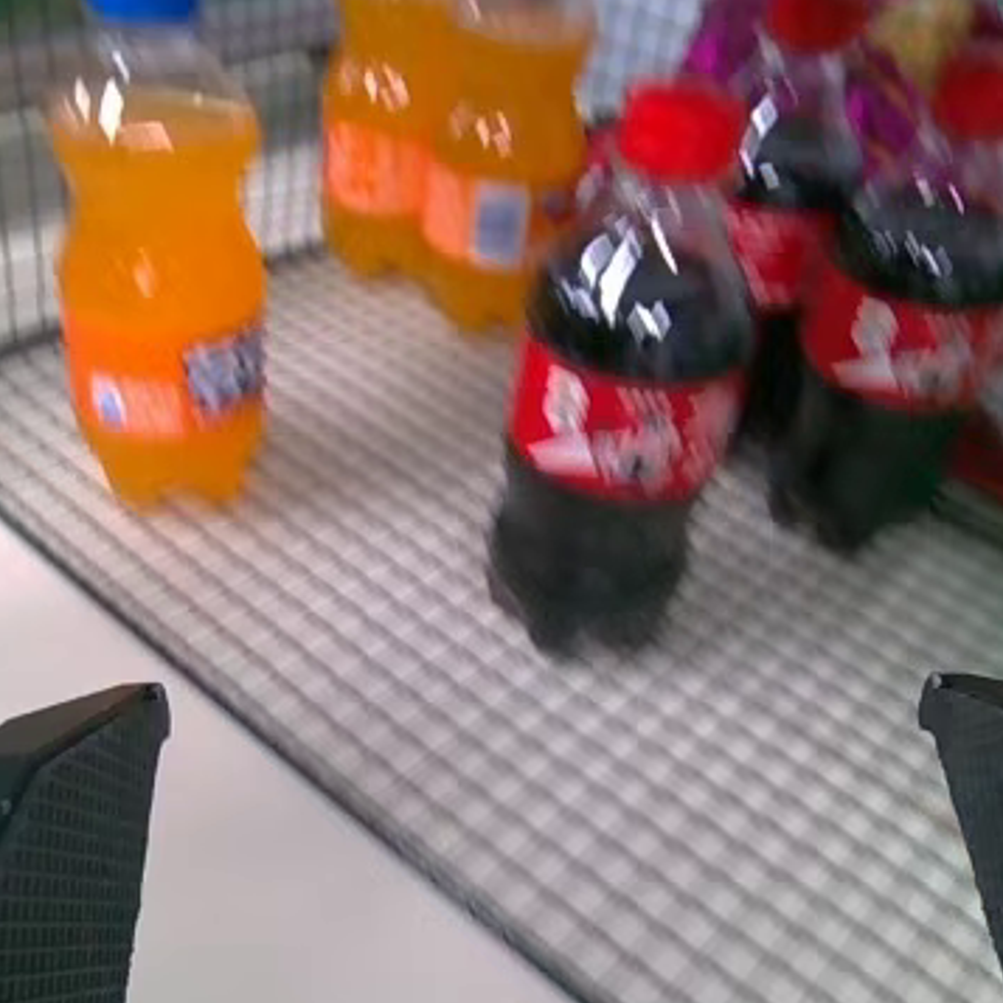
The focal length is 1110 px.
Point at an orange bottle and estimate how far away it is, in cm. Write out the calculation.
Position in the image: (509, 144)
Edges: (434, 146), (581, 164)
Size in pixels = √((581 − 434)² + (164 − 146)²) = 148 px
Real size ≈ 5.7 cm
Distance = focal length × real size / size in pixels = 1110 × 5.7 / 148 = 42.8 cm
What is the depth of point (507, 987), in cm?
25.8
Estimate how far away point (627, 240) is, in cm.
26.4
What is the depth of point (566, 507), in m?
0.30
